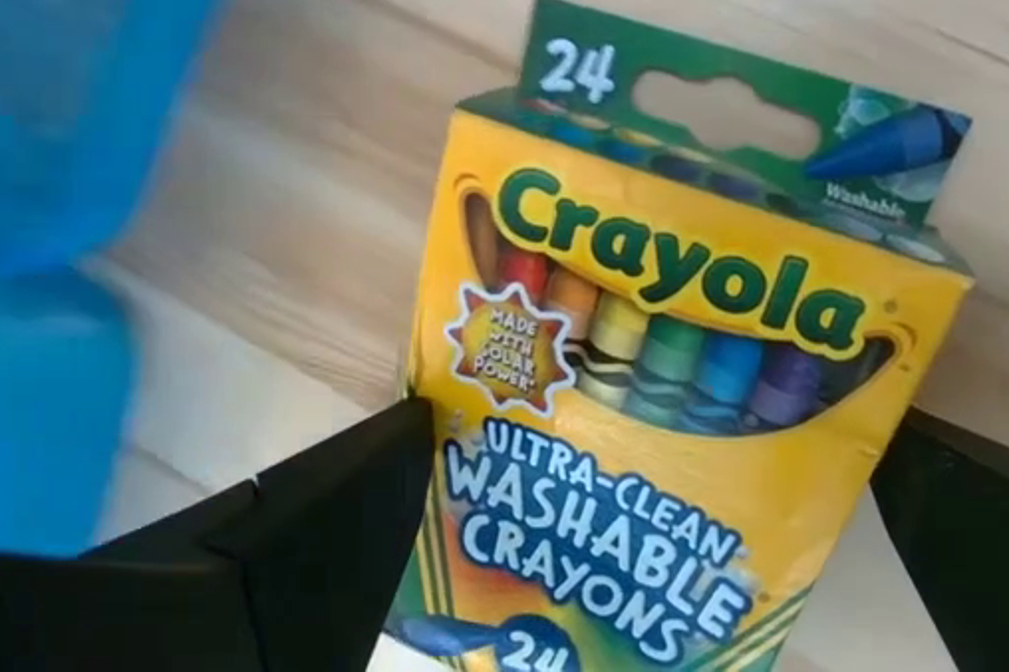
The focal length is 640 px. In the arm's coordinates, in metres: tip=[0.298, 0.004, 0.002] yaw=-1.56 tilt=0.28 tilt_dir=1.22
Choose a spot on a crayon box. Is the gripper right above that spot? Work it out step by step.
Crayon box: at (676, 404)
Going straight down, the gripper lands at: (655, 425)
Error right in the picture ≈ 0.005 m
Error up in the picture ≈ 0.011 m
Picture right, in the arm's axes = (cos(yaw), sin(yaw)) = (cos(-1.56), sin(-1.56)) = (0.011, -1.000)
Picture up, in the arm's axes = (-sin(yaw), cos(yaw)) = (1.000, 0.011)
Move = error right × picture right + error up × picture up = 0.005 × (0.011, -1.000) + 0.011 × (1.000, 0.011) = (0.011, -0.005) m
New position = tip + move = (0.298, 0.004) + (0.011, -0.005) = (0.309, -0.001) m
Length of the move = √(0.011² + (-0.005)²) = 0.012 m
Lined up (within 0.02 m)? 0.012 < 0.02, so yes
